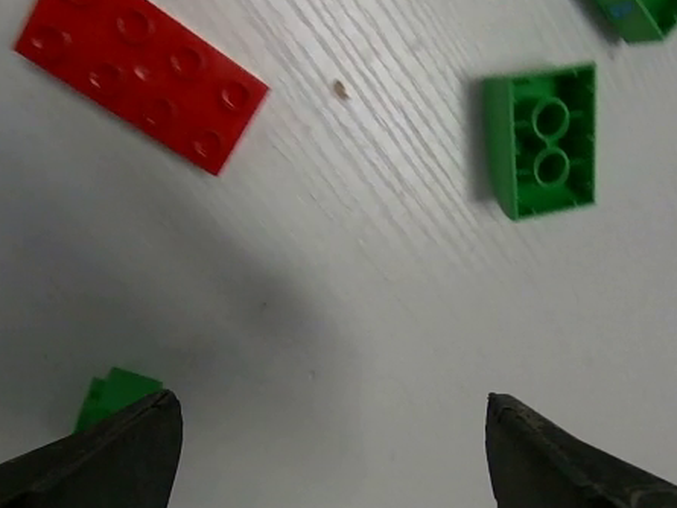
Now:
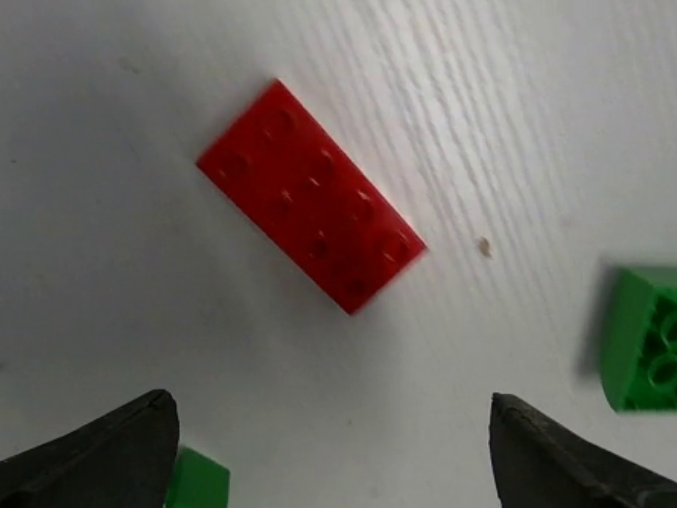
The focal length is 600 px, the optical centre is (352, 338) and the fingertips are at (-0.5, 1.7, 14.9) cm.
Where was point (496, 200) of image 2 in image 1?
[336, 37]
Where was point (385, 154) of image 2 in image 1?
[210, 11]
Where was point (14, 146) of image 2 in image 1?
out of view
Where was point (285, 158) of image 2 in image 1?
[98, 22]
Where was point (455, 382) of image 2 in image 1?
[357, 237]
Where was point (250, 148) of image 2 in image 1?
[60, 19]
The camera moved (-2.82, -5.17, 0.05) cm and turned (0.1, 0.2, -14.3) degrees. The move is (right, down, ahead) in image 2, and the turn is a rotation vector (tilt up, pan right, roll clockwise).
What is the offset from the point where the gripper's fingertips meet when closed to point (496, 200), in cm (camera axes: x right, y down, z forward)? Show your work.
In image 1: (336, 37)
Lens distortion: small
Corrected for the turn = (336, 37) rotated by (-0.1, -0.2, 14.3) degrees = (409, 43)
Disparity in y = 43 - 200 = -157 px
Pixels from centre = 43 - 338 = -295 px
Depth = (focal length * move down - pixels from centre * move ahead) / disparity = (600 * (-5.17) - (-295) * 0.05) / (-157) = (-3102 - (-14.75)) / (-157) = -3087.25 / (-157) = 19.7 cm
Right of the camera = (x - centre x) * depth / focal length = (496 - 352) * 19.7 / 600 = 4.7 cm
Down from the camera = (y - centre y) * depth / focal length = (200 - 338) * 19.7 / 600 = -4.5 cm
From the fingertips = (right, down, depth) - fingertips = (4.7, -4.5, 19.7) - (-0.5, 1.7, 14.9) = (5.2, -6.2, 4.8) cm
Between the fingers? no
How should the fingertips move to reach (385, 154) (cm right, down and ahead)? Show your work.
In image 1: (210, 11)
Lens distortion: small
Corrected for the turn = (210, 11) rotated by (-0.1, -0.2, 14.3) degrees = (293, -13)
Disparity in y = -13 - 154 = -167 px
Pixels from centre = -13 - 338 = -351 px
Depth = (focal length * move down - pixels from centre * move ahead) / disparity = (600 * (-5.17) - (-351) * 0.05) / (-167) = (-3102 - (-17.55)) / (-167) = -3084.45 / (-167) = 18.5 cm
Right of the camera = (x - centre x) * depth / focal length = (385 - 352) * 18.5 / 600 = 1.0 cm
Down from the camera = (y - centre y) * depth / focal length = (154 - 338) * 18.5 / 600 = -5.7 cm
From the fingertips = (right, down, depth) - fingertips = (1.0, -5.7, 18.5) - (-0.5, 1.7, 14.9) = (1.5, -7.4, 3.6) cm
Between the fingers? no
